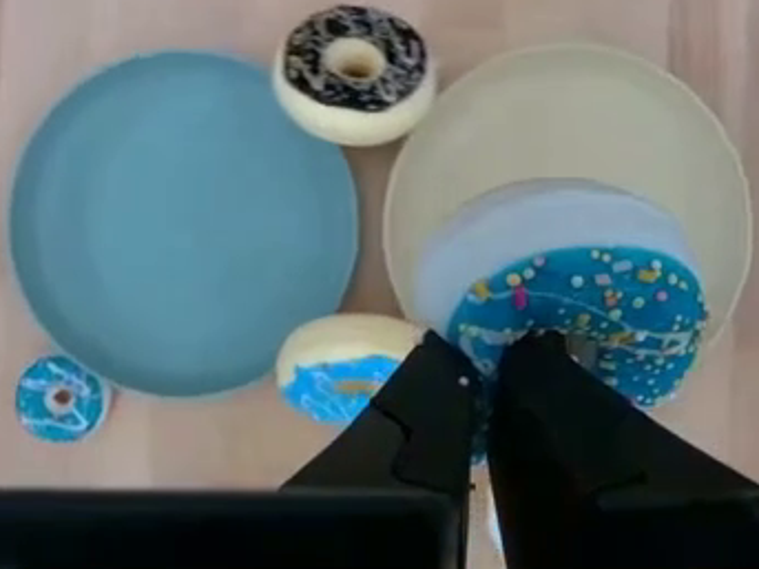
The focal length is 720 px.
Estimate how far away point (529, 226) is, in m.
0.095
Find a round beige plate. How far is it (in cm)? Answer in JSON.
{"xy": [569, 109], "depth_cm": 39.8}
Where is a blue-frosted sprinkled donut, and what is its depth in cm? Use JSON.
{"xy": [63, 395], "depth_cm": 38.0}
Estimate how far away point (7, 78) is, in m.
0.393
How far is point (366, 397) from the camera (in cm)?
36.1
